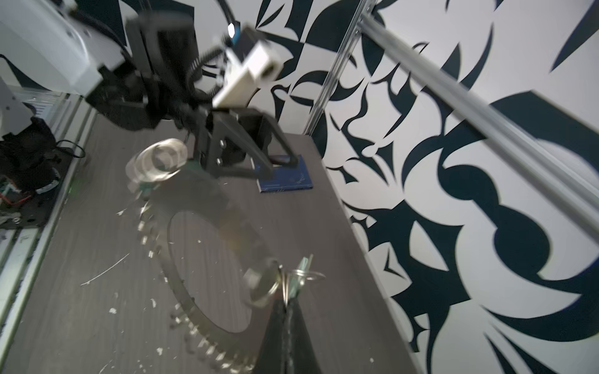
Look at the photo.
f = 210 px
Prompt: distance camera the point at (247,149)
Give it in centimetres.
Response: Around 22.4 cm.

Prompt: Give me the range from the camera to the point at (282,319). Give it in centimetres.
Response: Around 7.9 cm.

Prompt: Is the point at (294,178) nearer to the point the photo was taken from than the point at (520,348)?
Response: no

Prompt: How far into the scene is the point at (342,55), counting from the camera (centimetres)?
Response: The point at (342,55) sits about 71.4 cm away.

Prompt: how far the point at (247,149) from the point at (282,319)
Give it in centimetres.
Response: They're about 17.3 cm apart.

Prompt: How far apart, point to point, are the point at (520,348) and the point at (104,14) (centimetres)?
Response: Around 107.7 cm, point to point.

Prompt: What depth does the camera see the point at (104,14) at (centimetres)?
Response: Around 51.1 cm.

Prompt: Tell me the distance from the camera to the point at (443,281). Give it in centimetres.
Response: 46.0 cm or so.

